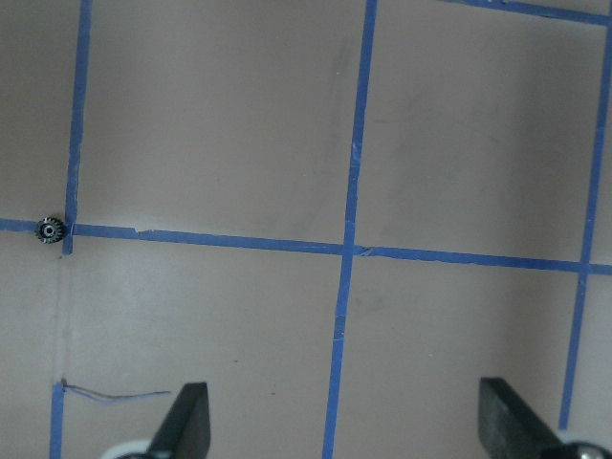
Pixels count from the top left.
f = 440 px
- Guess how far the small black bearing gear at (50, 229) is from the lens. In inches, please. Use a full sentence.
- From the lens, the small black bearing gear at (50, 229) is about 15.0 inches away.
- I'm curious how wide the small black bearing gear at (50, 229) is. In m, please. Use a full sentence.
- The breadth of the small black bearing gear at (50, 229) is about 0.024 metres.
